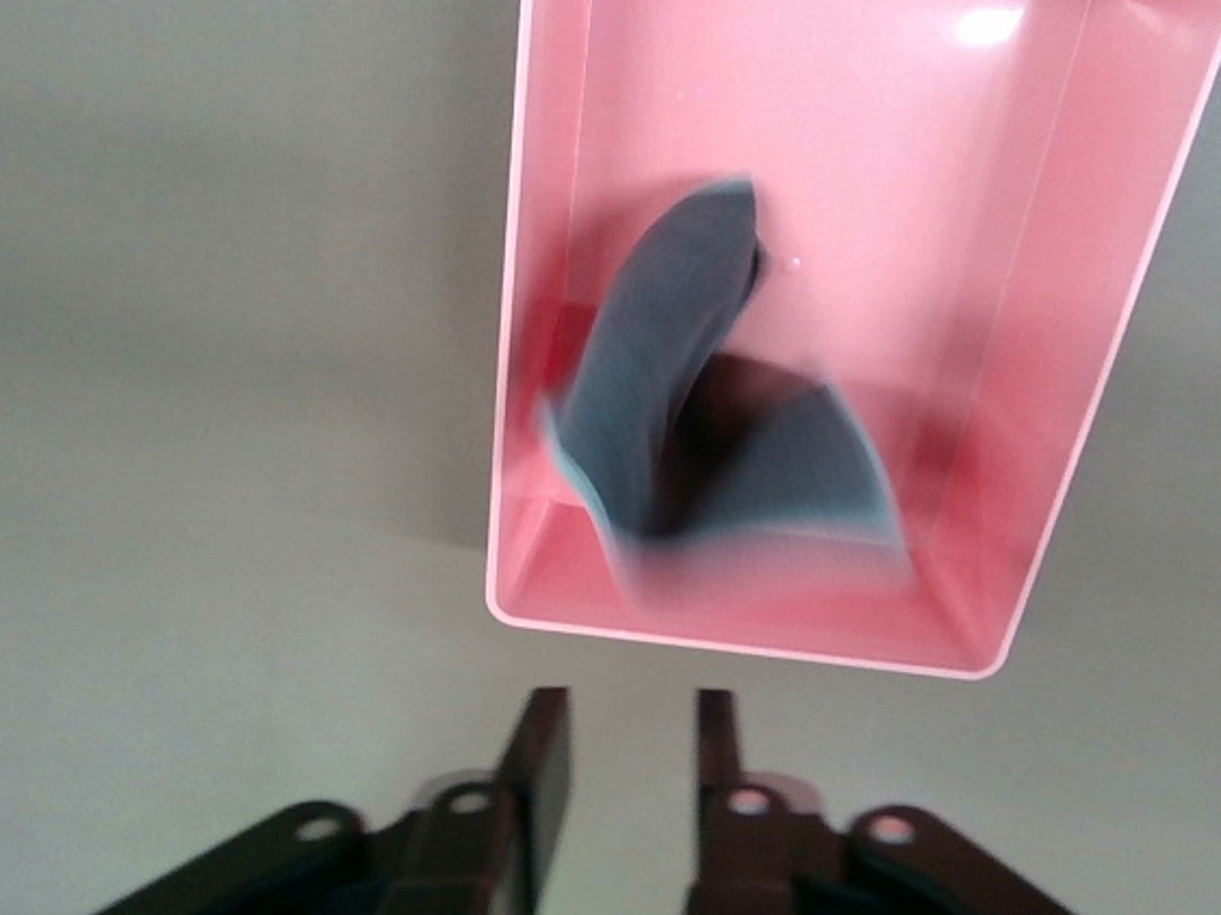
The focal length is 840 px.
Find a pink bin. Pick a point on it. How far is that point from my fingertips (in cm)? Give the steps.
Where the fingertips would meet: pixel (637, 740), depth ≈ 16.4 cm
Pink bin: pixel (955, 96), depth ≈ 38.2 cm
Ahead = object depth − fingertip depth = 38.2 − 16.4 = 21.8 cm
Right of the fingertips ≈ 13.1 cm
Down from the fingertips ≈ -21.5 cm
Distance = √(ahead² + right² + down²) = √(21.8² + 13.1² + (-21.5)²) = 33.3 cm
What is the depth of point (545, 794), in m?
0.14
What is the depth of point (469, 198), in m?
0.40
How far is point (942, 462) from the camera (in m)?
0.45
